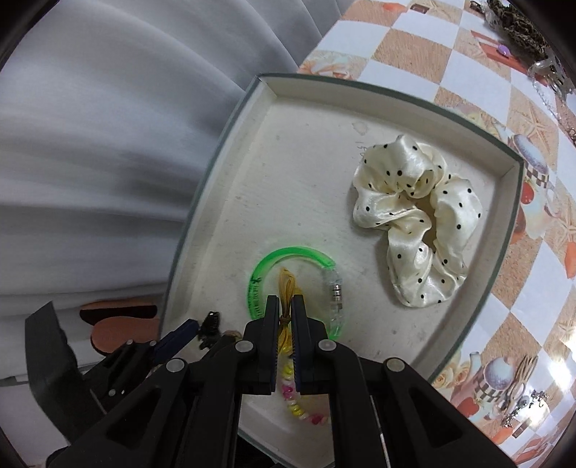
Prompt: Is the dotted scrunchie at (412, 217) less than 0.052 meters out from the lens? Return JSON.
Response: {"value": false}

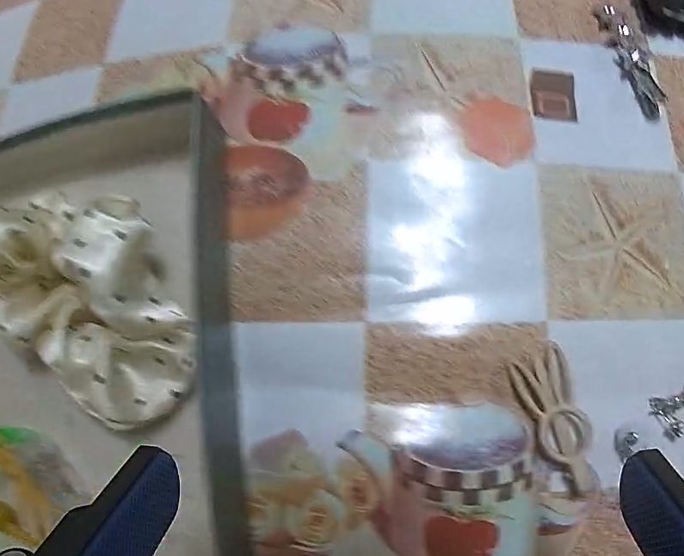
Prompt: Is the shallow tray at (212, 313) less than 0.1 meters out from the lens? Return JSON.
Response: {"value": false}

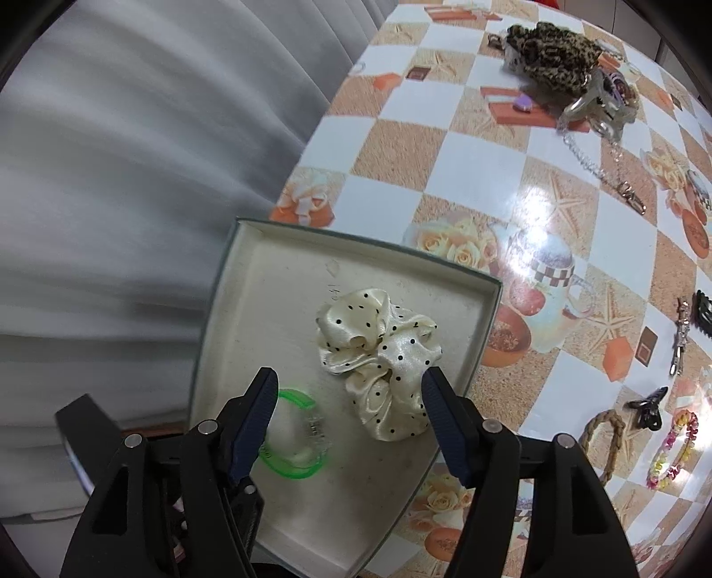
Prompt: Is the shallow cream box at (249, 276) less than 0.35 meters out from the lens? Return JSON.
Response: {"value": true}

